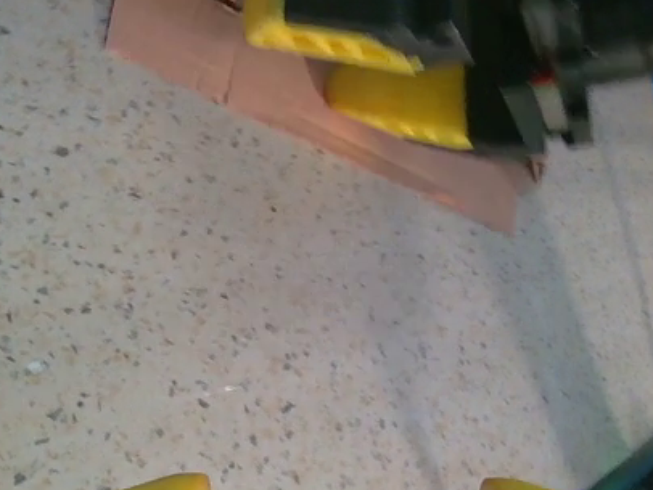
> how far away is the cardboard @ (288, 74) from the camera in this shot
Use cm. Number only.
25.4
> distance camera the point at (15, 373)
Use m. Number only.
0.163
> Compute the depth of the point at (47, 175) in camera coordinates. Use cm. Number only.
18.0
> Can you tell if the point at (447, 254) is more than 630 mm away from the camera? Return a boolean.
false
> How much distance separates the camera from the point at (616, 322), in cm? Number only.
41.4
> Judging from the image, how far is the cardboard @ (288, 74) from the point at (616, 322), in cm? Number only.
28.9
